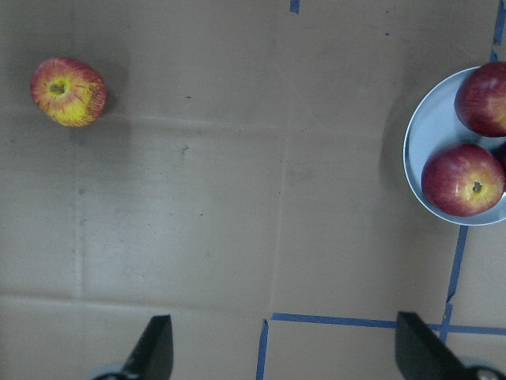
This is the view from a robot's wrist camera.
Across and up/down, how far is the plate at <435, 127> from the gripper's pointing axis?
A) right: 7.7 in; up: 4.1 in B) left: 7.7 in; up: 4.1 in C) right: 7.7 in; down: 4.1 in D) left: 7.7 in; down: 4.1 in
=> A
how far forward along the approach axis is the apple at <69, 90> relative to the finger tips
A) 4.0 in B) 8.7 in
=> B
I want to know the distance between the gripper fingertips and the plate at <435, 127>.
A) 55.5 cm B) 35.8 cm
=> B
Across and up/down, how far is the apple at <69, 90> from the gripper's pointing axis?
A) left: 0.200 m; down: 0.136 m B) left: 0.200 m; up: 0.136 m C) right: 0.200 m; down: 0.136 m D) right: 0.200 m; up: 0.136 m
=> B
